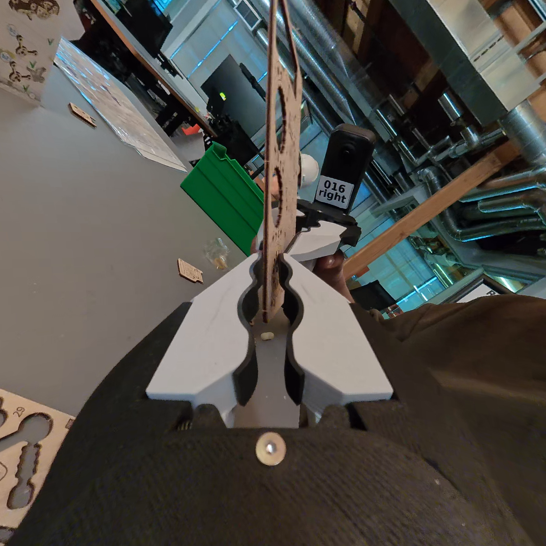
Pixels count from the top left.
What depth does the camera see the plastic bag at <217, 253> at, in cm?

38.4 cm

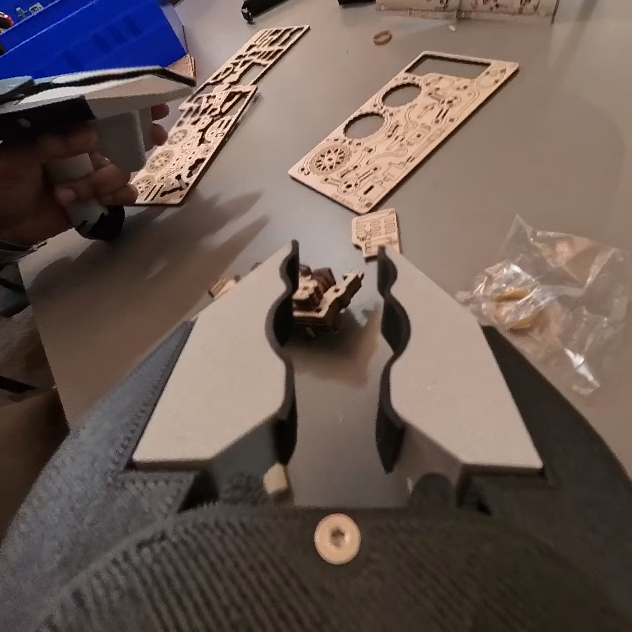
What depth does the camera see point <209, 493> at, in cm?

6.9 cm

